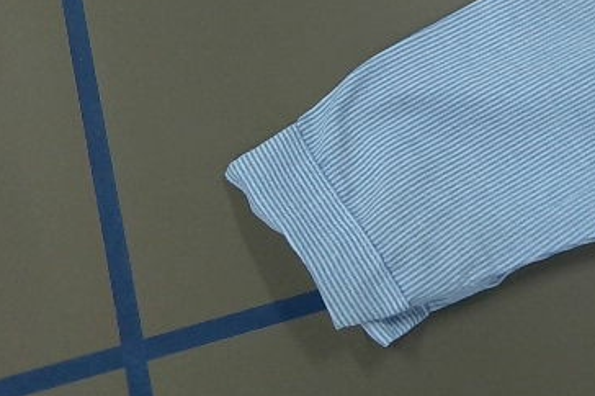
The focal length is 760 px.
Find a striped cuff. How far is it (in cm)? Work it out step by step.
Location: (291, 197)
Opposite edges: (256, 145), (370, 319)
Span in the image = √((370 - 256)² + (319 - 145)²) = 208 px
Real span ≈ 10.0 cm
Distance from the camera = focal length · real span / span in the image = 760 · 10.0 / 208 = 36.5 cm
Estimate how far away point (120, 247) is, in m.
0.361
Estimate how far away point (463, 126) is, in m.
0.389
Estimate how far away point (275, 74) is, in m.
0.392
